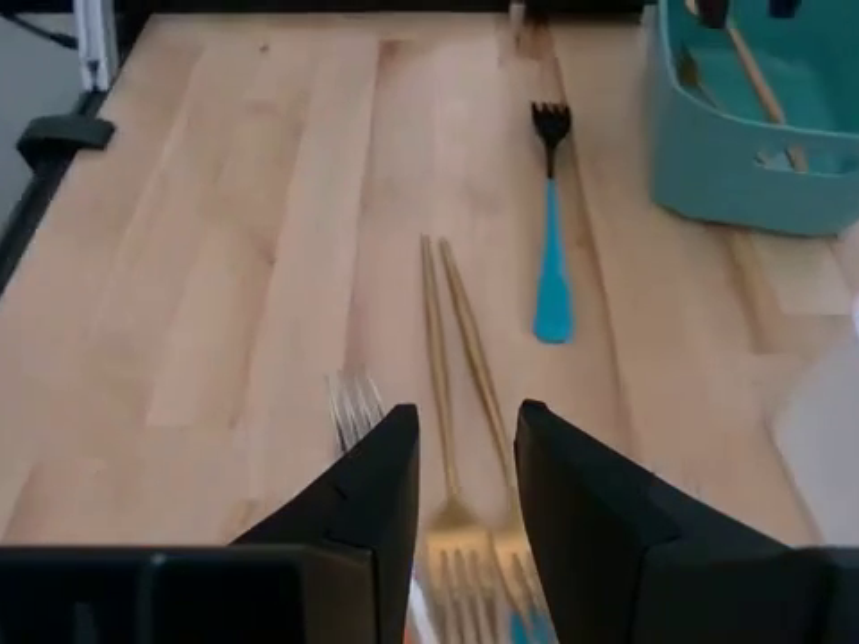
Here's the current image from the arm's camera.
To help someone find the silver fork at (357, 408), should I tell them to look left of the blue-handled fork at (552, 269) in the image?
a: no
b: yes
b

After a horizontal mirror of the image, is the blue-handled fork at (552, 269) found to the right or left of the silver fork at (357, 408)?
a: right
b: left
b

